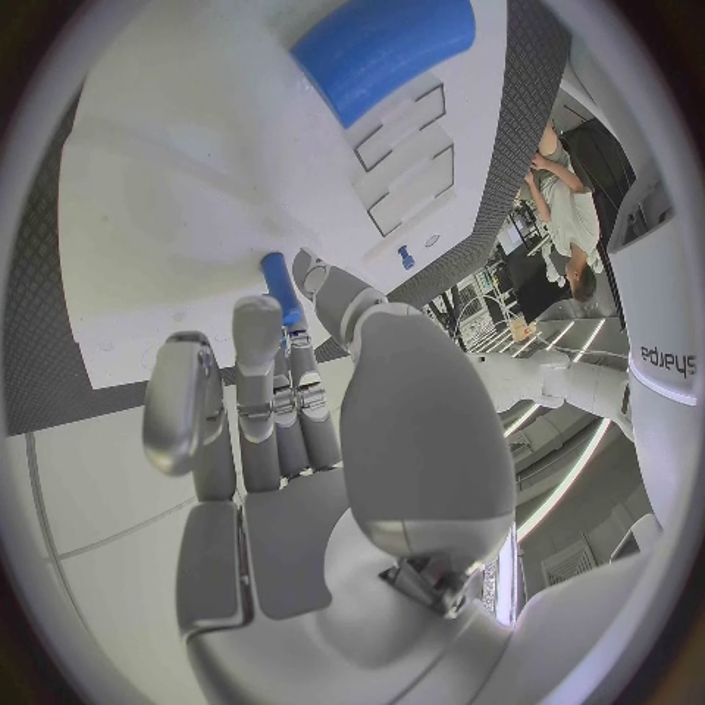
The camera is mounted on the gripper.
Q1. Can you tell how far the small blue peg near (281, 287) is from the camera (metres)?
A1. around 0.118 m

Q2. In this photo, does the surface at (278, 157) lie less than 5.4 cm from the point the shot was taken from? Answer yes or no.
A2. no

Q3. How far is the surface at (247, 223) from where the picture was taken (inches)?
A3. around 4.0 in

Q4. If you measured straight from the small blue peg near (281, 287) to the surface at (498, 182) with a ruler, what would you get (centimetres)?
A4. around 27.9 cm

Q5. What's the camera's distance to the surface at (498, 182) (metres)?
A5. around 0.171 m

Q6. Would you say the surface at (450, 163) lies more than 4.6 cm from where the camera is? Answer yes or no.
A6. yes

